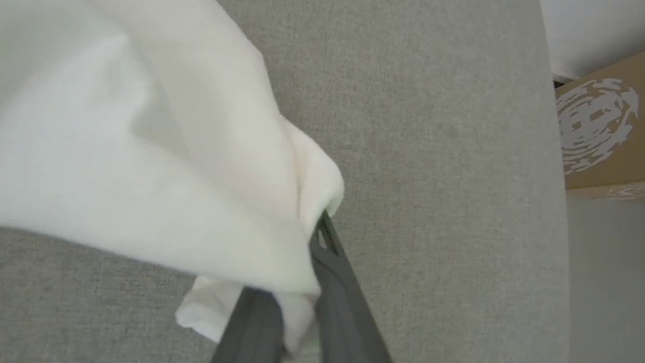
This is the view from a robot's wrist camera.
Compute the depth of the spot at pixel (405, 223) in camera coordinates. approximately 0.175 meters
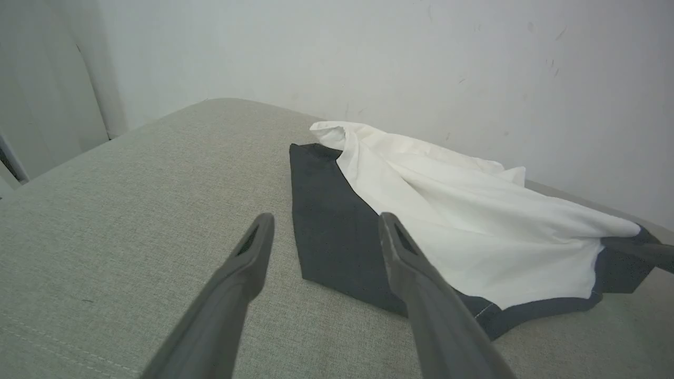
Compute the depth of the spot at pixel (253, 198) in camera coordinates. approximately 0.277 meters
